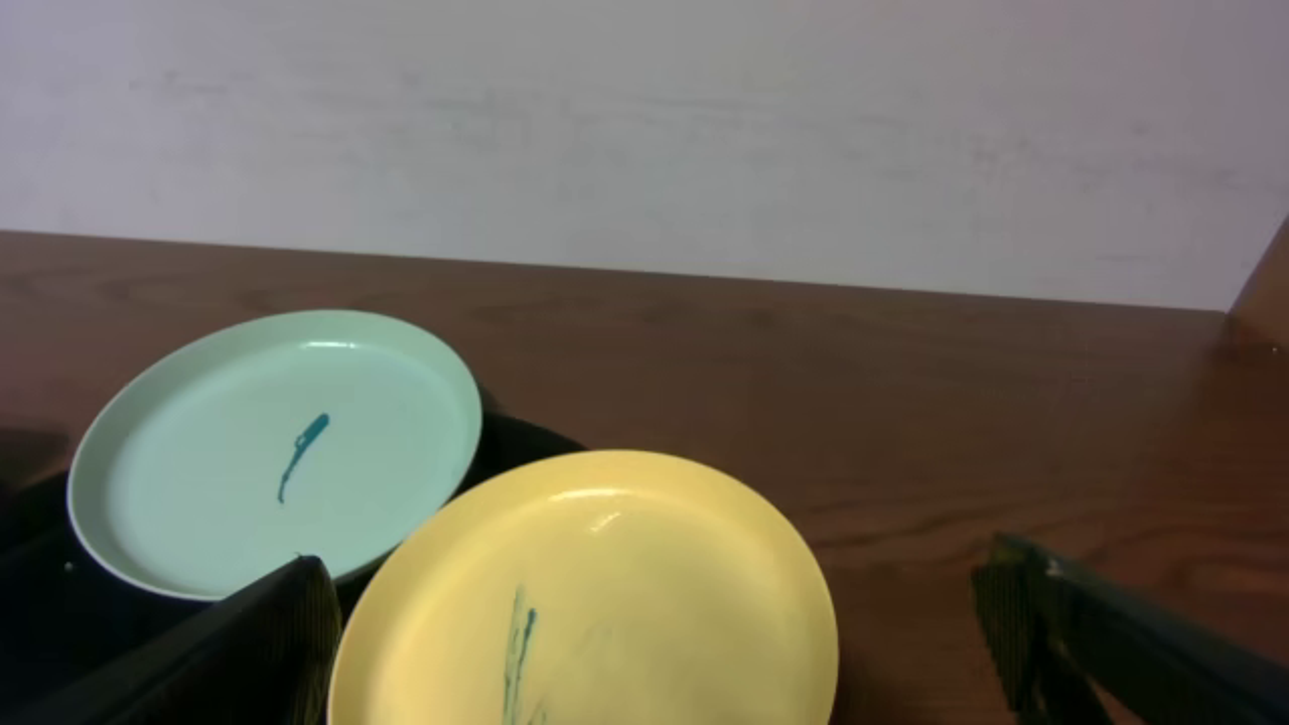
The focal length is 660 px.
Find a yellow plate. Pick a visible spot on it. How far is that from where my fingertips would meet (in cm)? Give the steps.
Where the fingertips would meet: pixel (637, 600), depth ≈ 9.5 cm
Yellow plate: pixel (603, 603), depth ≈ 26.8 cm
Forward = object depth − fingertip depth = 26.8 − 9.5 = 17.3 cm
Right of the fingertips ≈ -1.4 cm
Down from the fingertips ≈ 6.5 cm
Distance = √(forward² + right² + down²) = √(17.3² + (-1.4)² + 6.5²) = 18.5 cm
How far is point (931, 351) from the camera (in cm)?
51.2
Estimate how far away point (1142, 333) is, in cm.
56.3
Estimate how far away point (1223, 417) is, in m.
0.45
